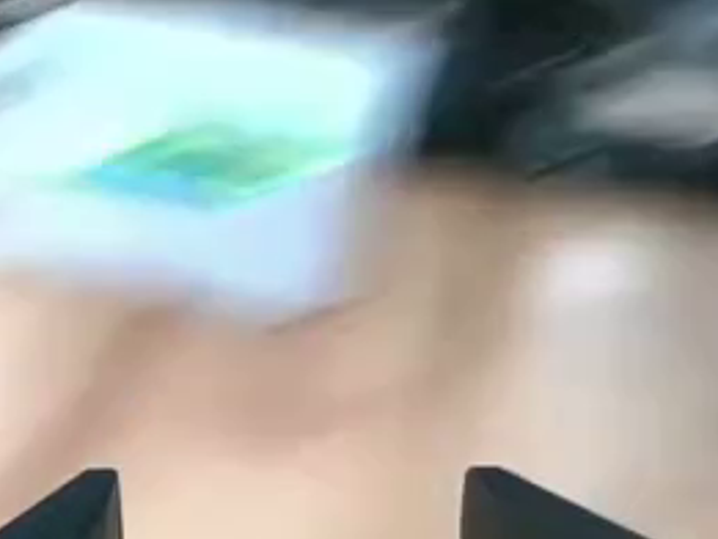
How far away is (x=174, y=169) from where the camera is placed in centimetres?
48.2

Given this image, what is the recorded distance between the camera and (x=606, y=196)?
1.817 feet

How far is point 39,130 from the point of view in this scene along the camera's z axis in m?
0.463

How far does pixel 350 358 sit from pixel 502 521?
29.9 centimetres

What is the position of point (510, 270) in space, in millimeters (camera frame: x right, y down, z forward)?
(74, 2, 473)

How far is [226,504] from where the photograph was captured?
312 millimetres

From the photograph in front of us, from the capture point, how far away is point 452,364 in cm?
39.9

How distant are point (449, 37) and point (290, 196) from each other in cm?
21.1

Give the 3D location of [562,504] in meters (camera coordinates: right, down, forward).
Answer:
(0.021, 0.025, 0.095)

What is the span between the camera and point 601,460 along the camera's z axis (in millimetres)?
360

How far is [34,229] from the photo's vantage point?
389 mm

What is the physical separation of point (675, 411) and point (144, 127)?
30.4 cm

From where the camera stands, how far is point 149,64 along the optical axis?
1.579 ft

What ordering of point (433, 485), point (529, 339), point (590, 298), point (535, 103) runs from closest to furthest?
point (433, 485) < point (529, 339) < point (590, 298) < point (535, 103)

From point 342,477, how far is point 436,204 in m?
0.226

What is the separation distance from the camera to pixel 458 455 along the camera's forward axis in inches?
13.82

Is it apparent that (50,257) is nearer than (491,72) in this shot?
Yes

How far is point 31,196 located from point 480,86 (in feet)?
0.895

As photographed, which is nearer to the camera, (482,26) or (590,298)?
(590,298)

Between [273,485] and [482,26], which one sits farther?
[482,26]

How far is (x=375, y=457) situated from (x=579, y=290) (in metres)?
0.170

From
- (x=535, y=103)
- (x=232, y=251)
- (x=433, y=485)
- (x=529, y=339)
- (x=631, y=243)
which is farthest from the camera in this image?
(x=535, y=103)

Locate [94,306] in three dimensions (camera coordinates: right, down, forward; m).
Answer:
(-0.122, 0.017, 0.399)
